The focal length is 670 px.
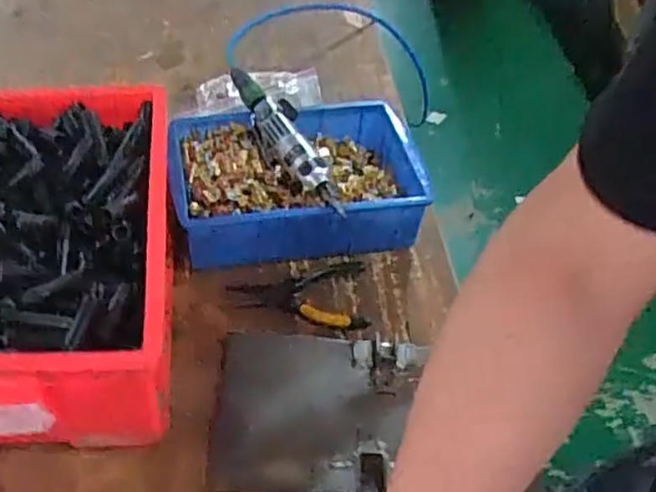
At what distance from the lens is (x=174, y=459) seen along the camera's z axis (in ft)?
1.928

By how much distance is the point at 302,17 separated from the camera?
3.765 ft

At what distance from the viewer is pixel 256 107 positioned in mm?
851

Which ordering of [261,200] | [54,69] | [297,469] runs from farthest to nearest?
[54,69], [261,200], [297,469]

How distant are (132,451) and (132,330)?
4.56 inches

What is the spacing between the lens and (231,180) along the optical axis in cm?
77.7

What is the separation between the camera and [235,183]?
0.776 m

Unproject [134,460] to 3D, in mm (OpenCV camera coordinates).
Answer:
(-180, 199, 587)

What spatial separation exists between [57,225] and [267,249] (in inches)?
9.45

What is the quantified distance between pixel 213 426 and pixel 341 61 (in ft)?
2.239

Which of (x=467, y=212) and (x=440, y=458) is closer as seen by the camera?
(x=440, y=458)

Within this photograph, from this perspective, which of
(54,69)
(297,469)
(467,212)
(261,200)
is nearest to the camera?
(297,469)

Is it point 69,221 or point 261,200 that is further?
point 261,200

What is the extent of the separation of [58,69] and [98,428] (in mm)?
857

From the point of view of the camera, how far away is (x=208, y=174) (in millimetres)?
782

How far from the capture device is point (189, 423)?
613 mm

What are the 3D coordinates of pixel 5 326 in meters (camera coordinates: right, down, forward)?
(-0.287, 0.071, 0.563)

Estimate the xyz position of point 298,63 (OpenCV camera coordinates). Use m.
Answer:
(-0.056, -0.318, 1.212)

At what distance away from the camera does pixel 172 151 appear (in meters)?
0.788

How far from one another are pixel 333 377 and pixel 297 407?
5.3cm

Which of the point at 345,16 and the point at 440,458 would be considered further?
the point at 345,16

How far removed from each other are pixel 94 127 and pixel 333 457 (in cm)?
43.9

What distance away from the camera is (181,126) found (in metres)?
0.836
